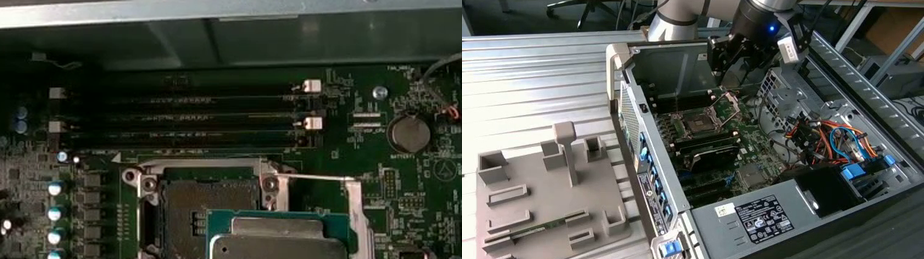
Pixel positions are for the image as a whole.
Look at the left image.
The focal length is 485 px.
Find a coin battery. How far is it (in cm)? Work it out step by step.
Pixel: (410, 131)
Edge pixels: (388, 134), (431, 134)
Span in pixels = 431 - 388 = 43 px
Real span ≈ 2.2 cm
Depth = focal length · real span / span in pixels = 485 · 2.2 / 43 = 24.8 cm
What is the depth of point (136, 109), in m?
0.293
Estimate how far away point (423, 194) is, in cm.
26.5
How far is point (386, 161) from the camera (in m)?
0.270
